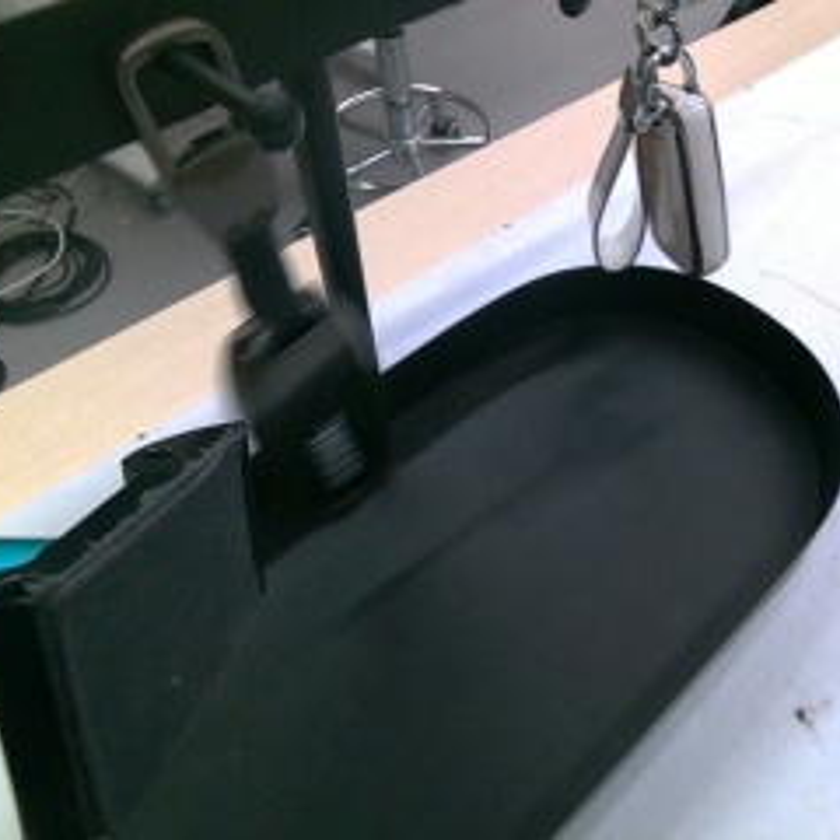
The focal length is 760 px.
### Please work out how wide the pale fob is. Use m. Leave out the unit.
0.024

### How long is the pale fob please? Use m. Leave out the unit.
0.059

